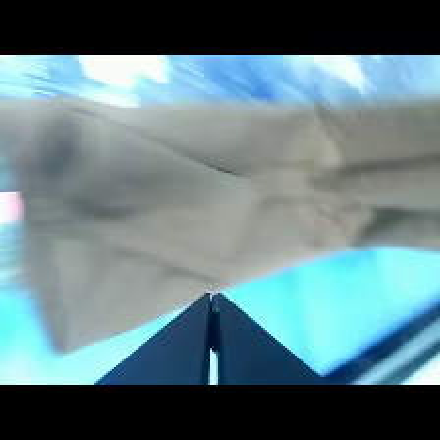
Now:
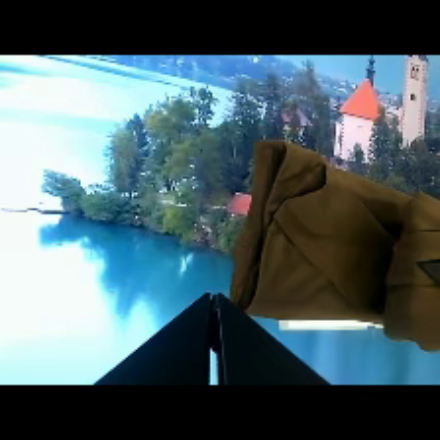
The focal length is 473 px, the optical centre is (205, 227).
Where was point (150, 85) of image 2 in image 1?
out of view
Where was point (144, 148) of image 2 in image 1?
out of view
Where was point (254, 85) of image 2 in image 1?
out of view
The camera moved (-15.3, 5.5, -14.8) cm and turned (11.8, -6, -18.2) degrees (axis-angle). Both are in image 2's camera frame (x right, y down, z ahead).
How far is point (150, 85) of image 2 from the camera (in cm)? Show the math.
Match in image 1: out of view, so can't triangulate
Depth by eye: about 44.6 cm
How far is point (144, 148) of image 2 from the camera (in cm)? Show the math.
Match in image 1: out of view, so can't triangulate
Depth by eye: about 44.5 cm
